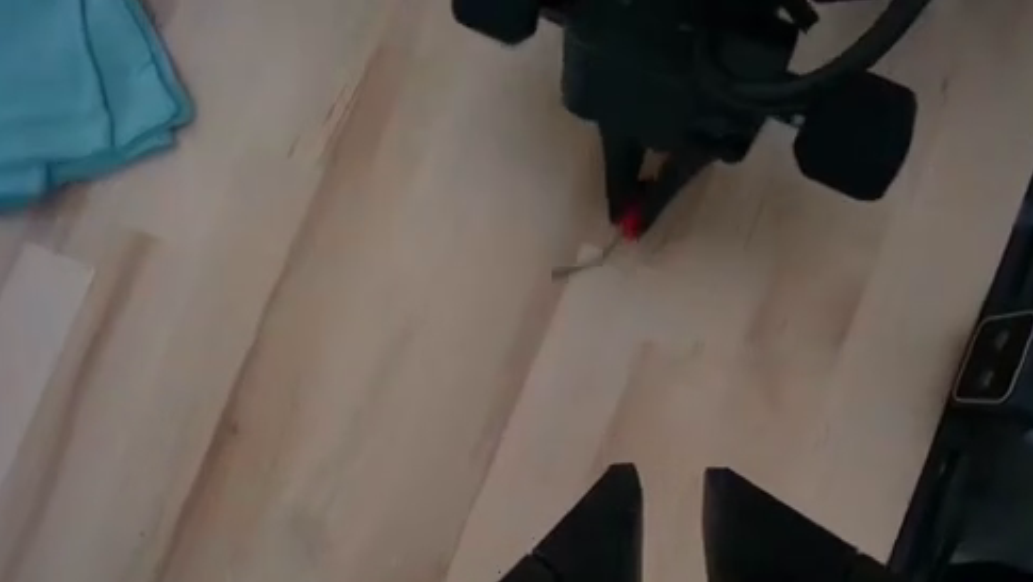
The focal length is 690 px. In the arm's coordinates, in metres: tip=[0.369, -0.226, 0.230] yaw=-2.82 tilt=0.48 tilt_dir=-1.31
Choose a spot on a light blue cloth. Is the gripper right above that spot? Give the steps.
Light blue cloth: pixel (56, 101)
Going straight down, the gripper lands at: (615, 482)
Offset right in the image ~ -0.285 m
Offset up in the image ~ 0.194 m
Image right, in the arm's axes = (cos(yaw), sin(yaw)) = (cos(-2.82), sin(-2.82)) = (-0.949, -0.316)
Image up, in the arm's axes = (-sin(yaw), cos(yaw)) = (0.316, -0.949)
Move = offset right * image right + offset up * image up = -0.285 * (-0.949, -0.316) + 0.194 * (0.316, -0.949) = (0.332, -0.094) m
Goal = tip + move = (0.369, -0.226) + (0.332, -0.094) = (0.701, -0.320) m
Distance to move = sqrt(0.332**2 + (-0.094)**2) = 0.345 m
Lined up (within 0.02 m)? 0.345 >= 0.02, so no
